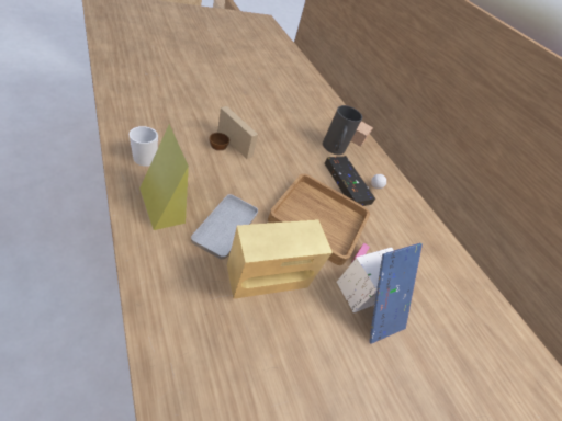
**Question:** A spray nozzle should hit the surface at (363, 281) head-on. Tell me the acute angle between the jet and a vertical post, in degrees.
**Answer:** 89

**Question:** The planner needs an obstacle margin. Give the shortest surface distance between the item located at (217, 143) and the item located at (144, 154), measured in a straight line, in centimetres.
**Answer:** 13

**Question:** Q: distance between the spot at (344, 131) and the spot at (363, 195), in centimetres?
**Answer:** 18

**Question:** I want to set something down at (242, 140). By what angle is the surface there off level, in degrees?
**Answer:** 90

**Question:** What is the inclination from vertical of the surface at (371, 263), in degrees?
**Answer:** 90

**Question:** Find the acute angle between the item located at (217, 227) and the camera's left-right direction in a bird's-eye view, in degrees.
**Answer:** 65

